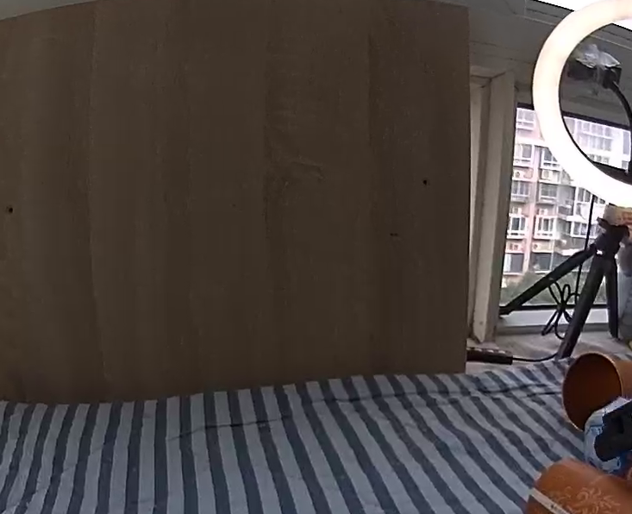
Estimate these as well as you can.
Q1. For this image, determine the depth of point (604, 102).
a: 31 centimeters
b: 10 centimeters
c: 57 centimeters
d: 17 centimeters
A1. c

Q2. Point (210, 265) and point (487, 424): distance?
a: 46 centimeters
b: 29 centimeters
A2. b

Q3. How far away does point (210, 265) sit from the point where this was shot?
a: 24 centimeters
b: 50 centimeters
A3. b

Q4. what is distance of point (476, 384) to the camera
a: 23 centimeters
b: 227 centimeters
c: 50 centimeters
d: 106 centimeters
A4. c

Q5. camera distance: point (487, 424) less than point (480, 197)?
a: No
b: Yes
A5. b

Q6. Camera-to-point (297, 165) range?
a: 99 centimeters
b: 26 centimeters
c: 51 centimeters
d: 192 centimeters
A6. c

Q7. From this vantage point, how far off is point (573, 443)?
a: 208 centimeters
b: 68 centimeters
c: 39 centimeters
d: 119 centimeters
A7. c

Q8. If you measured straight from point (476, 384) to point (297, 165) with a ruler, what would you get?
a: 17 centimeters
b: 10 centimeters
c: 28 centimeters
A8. c

